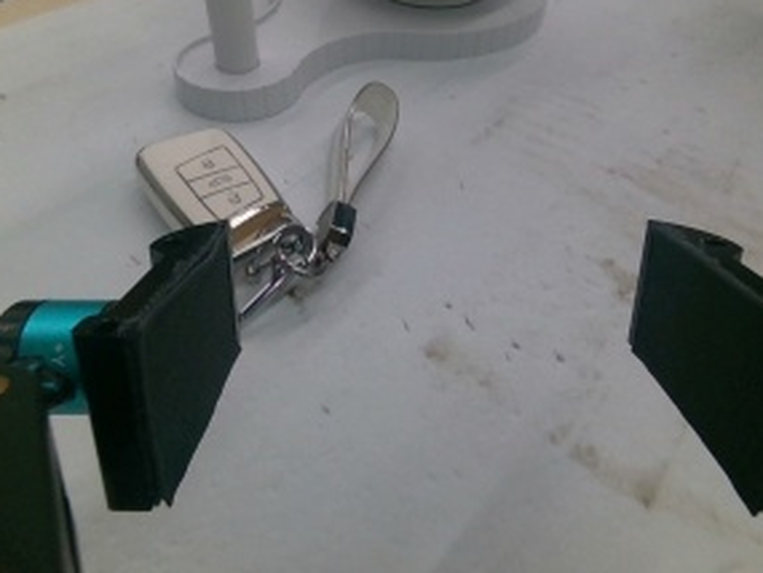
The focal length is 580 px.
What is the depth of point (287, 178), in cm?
23.7
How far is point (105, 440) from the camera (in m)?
0.072
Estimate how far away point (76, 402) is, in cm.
7.7
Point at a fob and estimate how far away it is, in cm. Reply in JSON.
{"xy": [207, 183], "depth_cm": 20.6}
